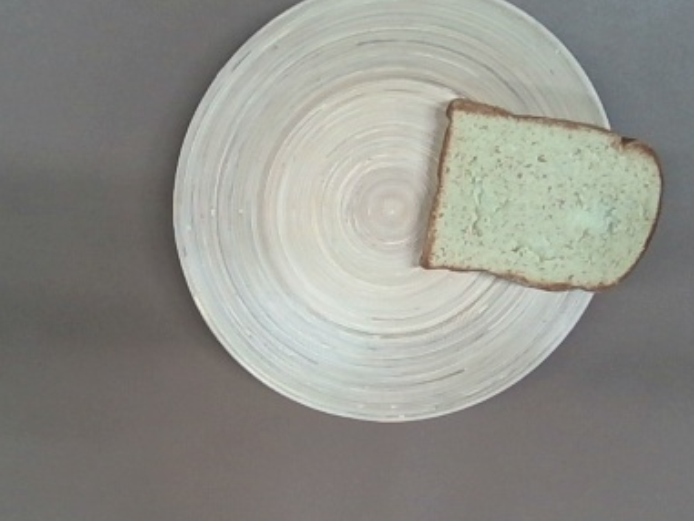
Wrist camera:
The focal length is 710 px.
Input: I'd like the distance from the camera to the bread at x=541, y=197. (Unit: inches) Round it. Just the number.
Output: 19
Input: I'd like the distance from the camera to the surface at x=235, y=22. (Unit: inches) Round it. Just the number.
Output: 19
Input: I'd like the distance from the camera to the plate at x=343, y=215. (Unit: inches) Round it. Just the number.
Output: 20
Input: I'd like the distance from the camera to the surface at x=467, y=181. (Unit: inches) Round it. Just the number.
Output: 19
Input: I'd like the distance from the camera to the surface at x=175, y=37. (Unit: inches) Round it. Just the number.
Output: 19
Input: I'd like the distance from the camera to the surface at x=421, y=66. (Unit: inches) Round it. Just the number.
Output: 19
